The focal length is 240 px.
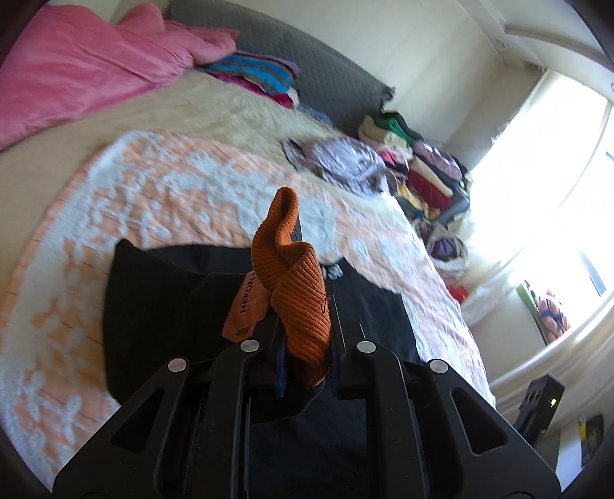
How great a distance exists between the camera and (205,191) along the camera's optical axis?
0.382m

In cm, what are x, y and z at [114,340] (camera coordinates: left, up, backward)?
(17.4, -8.7, -14.8)

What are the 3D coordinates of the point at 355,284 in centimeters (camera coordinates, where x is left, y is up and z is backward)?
(-8.8, -7.0, -41.2)

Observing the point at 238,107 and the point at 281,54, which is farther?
the point at 281,54

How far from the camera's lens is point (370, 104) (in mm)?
1772

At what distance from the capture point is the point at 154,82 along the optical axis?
564mm

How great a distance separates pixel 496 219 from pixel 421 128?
4.319 ft

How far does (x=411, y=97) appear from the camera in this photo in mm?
1922

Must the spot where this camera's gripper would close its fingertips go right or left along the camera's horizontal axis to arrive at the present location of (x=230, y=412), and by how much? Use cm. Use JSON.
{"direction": "left", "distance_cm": 1.9}

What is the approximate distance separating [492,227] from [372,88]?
155.9 centimetres

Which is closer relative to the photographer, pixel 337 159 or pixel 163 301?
pixel 163 301

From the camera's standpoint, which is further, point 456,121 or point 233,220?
point 456,121

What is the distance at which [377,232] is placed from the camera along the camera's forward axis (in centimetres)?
66.7

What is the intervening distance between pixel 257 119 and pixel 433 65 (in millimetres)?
2158

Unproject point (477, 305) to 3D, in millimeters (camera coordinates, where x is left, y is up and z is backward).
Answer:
(-1265, -448, -1371)

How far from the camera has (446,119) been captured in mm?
2071

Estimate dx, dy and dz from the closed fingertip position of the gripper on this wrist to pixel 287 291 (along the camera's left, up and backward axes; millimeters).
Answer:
(7, 16, 40)

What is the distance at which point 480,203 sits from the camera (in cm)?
164.4

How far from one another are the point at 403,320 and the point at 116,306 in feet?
1.471

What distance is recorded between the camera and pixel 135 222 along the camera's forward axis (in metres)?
0.253

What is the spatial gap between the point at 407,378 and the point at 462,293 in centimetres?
188.3

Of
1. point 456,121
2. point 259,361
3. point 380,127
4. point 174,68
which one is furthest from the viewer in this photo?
point 456,121

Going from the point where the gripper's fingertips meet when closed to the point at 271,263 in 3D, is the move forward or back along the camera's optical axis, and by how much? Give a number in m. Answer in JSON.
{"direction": "back", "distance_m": 0.021}

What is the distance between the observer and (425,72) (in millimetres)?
1712

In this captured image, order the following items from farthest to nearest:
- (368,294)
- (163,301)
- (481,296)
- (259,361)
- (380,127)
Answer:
(380,127) > (481,296) > (368,294) > (163,301) > (259,361)

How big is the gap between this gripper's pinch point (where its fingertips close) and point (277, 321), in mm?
43

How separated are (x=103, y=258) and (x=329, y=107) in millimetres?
1990
